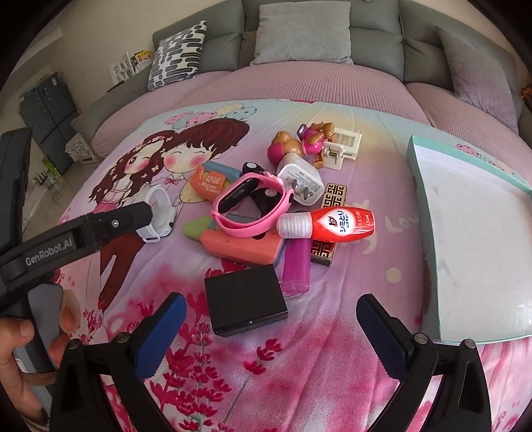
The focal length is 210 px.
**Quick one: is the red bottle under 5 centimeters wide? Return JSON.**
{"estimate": true}

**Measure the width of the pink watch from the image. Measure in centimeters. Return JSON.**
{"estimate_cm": 5.9}

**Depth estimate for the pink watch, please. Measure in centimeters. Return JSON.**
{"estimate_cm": 16.4}

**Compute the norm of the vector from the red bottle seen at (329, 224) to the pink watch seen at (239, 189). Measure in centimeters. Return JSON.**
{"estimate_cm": 7.7}

